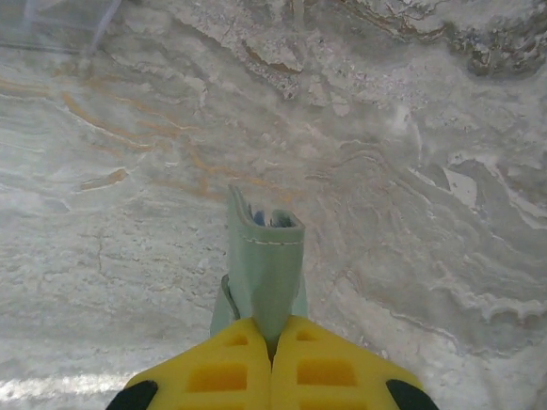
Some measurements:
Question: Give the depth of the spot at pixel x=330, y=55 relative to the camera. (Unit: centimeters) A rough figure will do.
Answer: I'd estimate 24 cm.

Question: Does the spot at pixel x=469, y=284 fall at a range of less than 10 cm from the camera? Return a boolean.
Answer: False

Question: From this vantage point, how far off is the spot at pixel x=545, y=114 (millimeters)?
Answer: Maybe 292 mm.

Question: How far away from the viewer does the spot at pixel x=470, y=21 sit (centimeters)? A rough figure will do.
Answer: Maybe 27 cm.

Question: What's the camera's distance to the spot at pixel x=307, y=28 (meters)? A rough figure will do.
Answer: About 0.23 m.

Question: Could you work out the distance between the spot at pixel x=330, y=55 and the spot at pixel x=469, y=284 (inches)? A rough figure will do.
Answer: Just about 7 in.

